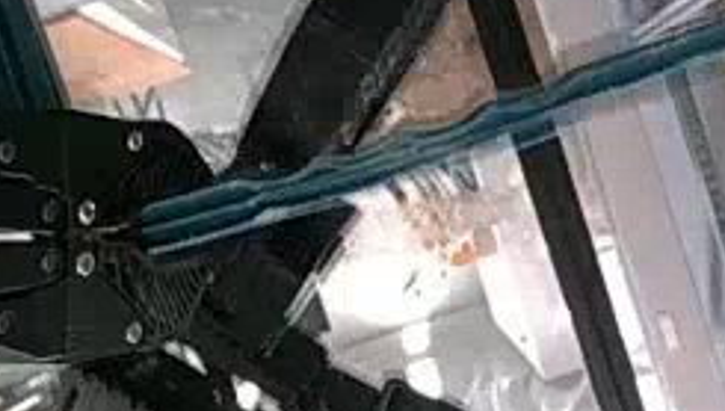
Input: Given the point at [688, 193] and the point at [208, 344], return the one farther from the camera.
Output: the point at [688, 193]
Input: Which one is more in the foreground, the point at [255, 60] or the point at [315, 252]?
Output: the point at [315, 252]
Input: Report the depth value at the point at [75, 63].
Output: roughly 779 millimetres
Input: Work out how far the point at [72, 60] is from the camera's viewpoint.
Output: roughly 778 millimetres
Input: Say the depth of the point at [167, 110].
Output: roughly 771 millimetres
